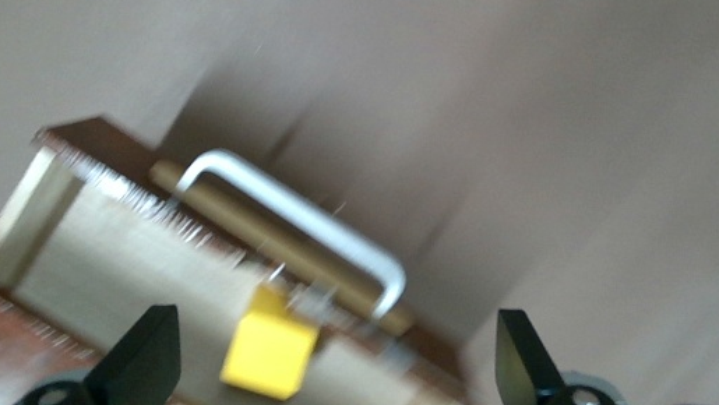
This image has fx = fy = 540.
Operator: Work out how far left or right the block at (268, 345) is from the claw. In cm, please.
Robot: 6.2 cm to the left
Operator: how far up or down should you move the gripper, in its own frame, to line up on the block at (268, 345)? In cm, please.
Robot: 11.0 cm down
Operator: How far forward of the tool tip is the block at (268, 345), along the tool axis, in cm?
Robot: approx. 18.8 cm
